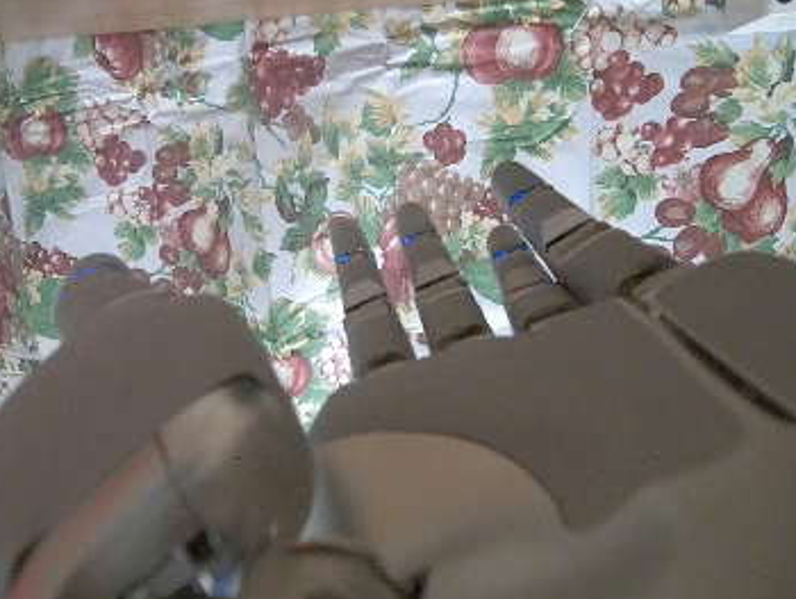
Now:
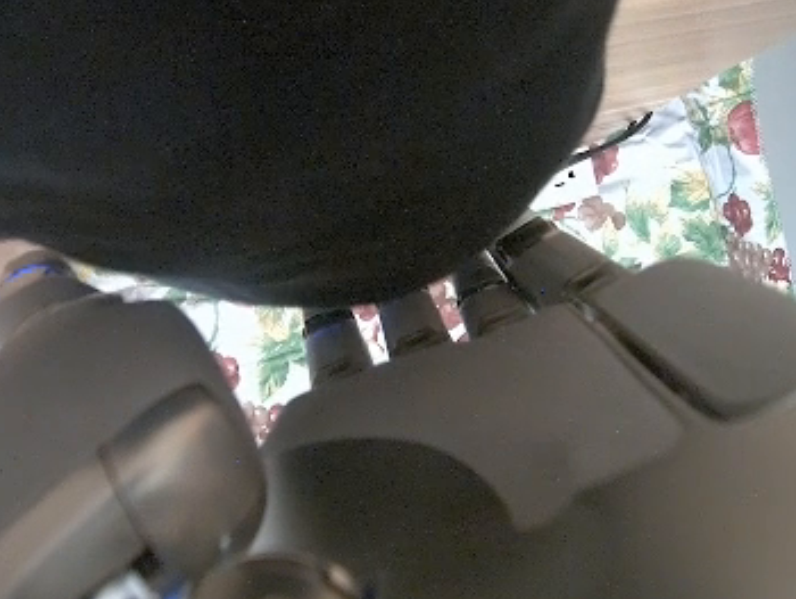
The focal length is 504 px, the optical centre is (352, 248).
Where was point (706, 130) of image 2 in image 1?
out of view
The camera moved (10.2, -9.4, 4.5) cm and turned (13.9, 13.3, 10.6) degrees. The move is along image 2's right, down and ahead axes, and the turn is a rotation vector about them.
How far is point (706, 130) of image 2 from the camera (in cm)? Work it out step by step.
In image 1: out of view, so can't triangulate
Estimated depth ≈ 73.1 cm
